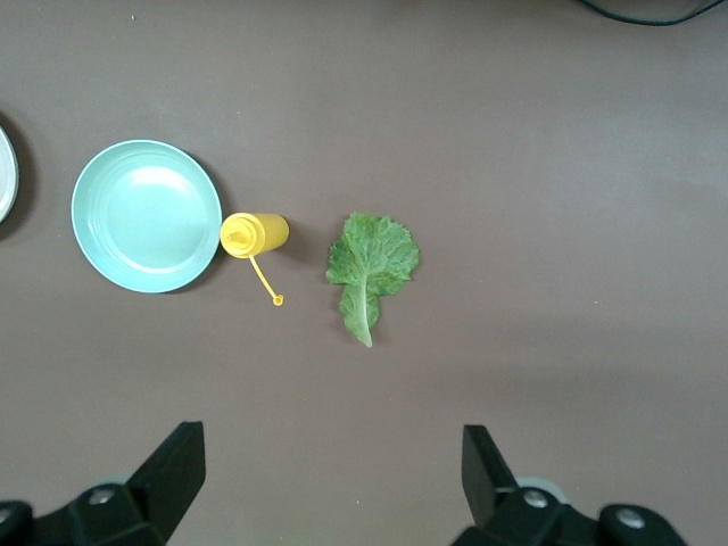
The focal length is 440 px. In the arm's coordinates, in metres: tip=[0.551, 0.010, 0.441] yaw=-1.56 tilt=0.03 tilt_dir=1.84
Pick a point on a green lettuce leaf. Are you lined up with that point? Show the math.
Green lettuce leaf: at (372, 261)
Spot straight below the gripper: (364, 281)
Gap right in the picture: about 0.011 m
Gap up in the picture: about 0.027 m
Picture right, in the arm's axes = (cos(yaw), sin(yaw)) = (cos(-1.56), sin(-1.56)) = (0.011, -1.000)
Picture up, in the arm's axes = (-sin(yaw), cos(yaw)) = (1.000, 0.011)
Move = gap right * picture right + gap up * picture up = 0.011 * (0.011, -1.000) + 0.027 * (1.000, 0.011) = (0.027, -0.011) m
Goal = tip + move = (0.551, 0.010) + (0.027, -0.011) = (0.578, -0.001) m
Length of the move = sqrt(0.027^2 + (-0.011)^2) = 0.029 m
Lined up (within 0.02 m)? 0.029 >= 0.02, so no
